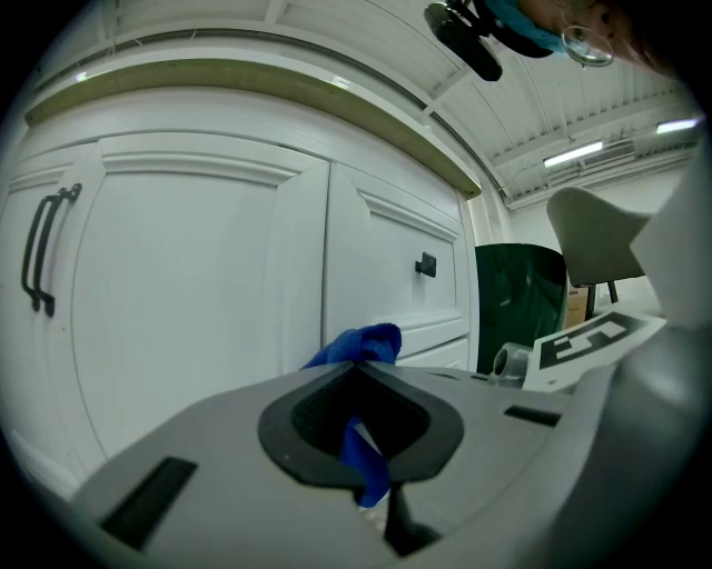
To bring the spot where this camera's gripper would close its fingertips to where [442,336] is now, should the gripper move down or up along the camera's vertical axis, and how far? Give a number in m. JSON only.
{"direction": "down", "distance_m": 0.030}

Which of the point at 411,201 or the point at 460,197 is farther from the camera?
the point at 460,197

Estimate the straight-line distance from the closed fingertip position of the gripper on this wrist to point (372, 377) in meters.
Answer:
0.025

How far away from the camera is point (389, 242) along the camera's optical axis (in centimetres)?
19.8

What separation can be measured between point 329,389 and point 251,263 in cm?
10.8

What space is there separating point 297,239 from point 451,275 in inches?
9.96

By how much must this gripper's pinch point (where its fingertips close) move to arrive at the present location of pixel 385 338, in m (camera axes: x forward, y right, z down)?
(0.001, 0.014, -0.014)

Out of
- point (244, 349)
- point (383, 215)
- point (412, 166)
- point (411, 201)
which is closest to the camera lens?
point (244, 349)

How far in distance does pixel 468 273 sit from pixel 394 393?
317 millimetres

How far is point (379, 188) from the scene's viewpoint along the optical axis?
19.1 centimetres

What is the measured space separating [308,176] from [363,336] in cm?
15.6

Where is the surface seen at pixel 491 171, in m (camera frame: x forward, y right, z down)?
(2.091, 2.377, -1.887)

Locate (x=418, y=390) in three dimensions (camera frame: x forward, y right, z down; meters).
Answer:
(0.067, 0.031, 0.051)

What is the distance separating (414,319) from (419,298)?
0.033 m

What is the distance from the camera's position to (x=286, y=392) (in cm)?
6.6

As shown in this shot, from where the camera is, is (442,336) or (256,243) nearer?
(256,243)

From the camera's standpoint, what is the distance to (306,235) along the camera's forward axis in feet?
0.472

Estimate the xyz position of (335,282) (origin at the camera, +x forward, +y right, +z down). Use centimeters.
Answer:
(15.3, -1.6, 0.2)

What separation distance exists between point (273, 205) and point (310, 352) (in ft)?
0.439

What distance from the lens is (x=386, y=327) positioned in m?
0.110

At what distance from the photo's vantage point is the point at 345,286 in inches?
6.21

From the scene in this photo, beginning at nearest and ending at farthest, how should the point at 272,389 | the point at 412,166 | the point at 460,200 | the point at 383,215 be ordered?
the point at 272,389, the point at 383,215, the point at 412,166, the point at 460,200

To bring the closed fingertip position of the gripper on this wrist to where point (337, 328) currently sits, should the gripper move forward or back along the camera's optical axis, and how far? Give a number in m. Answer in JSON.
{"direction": "forward", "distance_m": 0.039}

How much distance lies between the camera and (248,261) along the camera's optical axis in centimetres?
12.1

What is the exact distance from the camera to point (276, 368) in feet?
0.396

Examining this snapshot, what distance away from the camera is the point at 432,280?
238 millimetres

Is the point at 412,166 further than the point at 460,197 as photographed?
No
